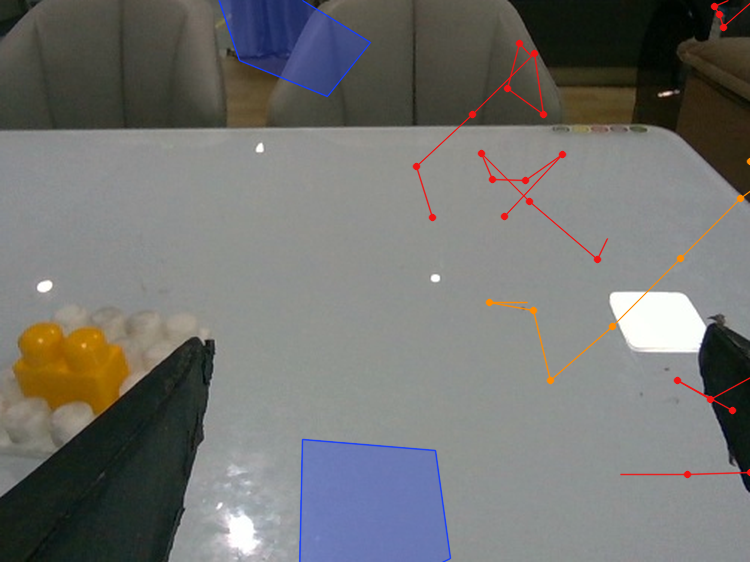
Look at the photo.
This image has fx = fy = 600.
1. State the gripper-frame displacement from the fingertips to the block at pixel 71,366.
Left by 21.3 cm / down by 21.2 cm / forward by 20.8 cm
